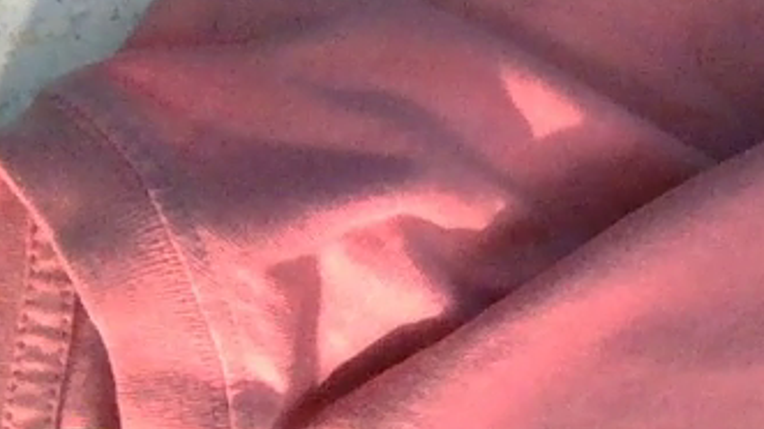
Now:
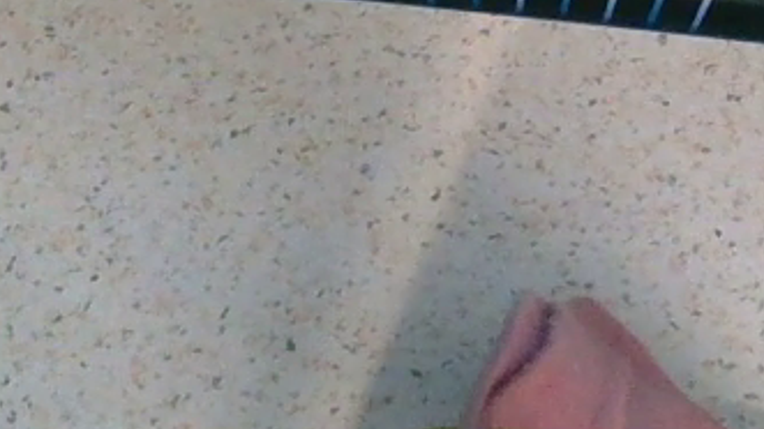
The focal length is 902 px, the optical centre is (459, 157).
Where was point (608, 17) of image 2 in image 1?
out of view
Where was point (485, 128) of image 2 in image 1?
out of view
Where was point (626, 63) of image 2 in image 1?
out of view
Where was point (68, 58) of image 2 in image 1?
out of view
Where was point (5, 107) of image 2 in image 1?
out of view
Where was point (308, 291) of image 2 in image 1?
out of view
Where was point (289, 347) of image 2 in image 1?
out of view
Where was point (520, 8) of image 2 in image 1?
out of view
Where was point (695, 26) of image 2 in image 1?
out of view
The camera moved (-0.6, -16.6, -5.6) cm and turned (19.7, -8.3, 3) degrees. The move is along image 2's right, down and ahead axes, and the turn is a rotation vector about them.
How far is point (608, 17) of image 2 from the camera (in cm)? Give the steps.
Same point in image 1: out of view, so can't triangulate
Estimated depth ≈ 37.2 cm
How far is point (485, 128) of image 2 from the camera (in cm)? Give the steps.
Same point in image 1: out of view, so can't triangulate
Estimated depth ≈ 34.5 cm
